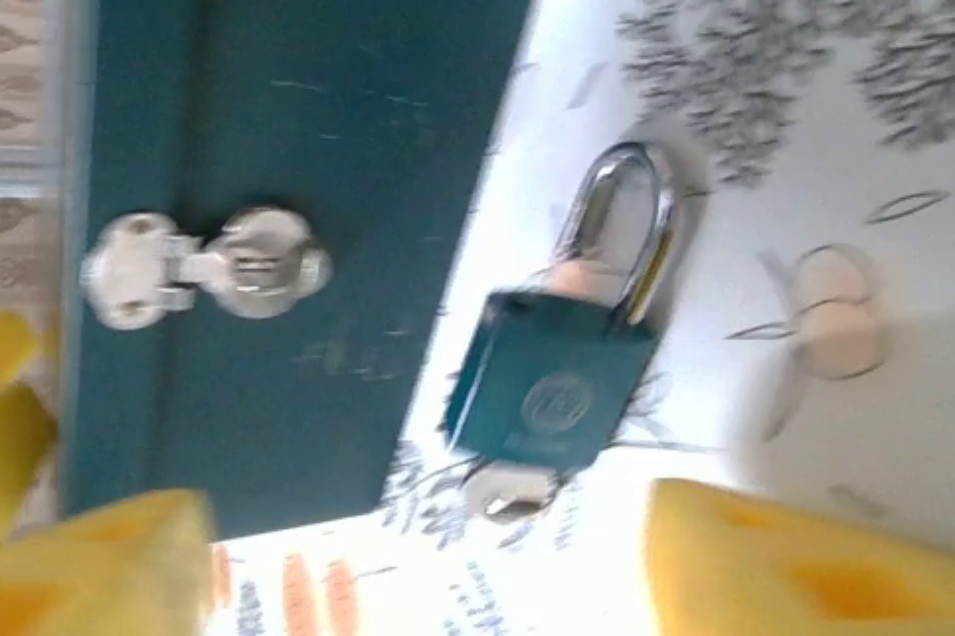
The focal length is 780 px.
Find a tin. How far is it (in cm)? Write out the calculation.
Location: (315, 54)
Endpoints: (60, 131), (482, 155)
Apparent size = sqrt((482 - 60)**2 + (155 - 131)**2) = 423 px
Physical size ~ 7.3 cm
Distance from the camera = focal length * physical size / apparent size = 780 * 7.3 / 423 = 13.5 cm
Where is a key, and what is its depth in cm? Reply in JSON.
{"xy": [511, 494], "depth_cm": 14.4}
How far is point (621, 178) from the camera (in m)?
0.119
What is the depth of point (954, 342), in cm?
7.6
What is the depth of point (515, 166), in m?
0.143
